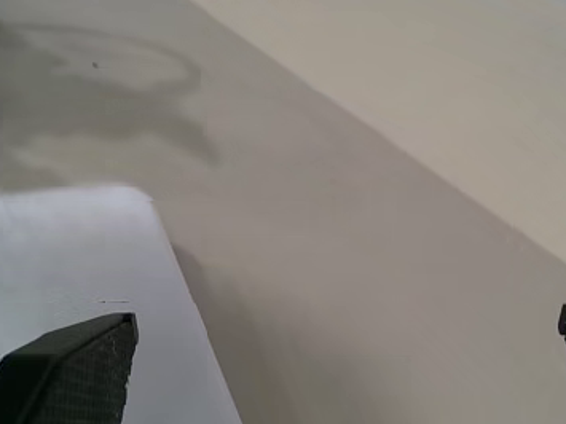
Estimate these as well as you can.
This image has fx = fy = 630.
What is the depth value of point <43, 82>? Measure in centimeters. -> around 35.0 centimeters
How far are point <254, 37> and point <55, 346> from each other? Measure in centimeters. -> around 38.2 centimeters
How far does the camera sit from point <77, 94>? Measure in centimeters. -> around 34.4 centimeters
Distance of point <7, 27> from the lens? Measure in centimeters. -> around 39.2 centimeters
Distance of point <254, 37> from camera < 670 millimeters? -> yes
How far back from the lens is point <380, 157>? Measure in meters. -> around 0.346 meters
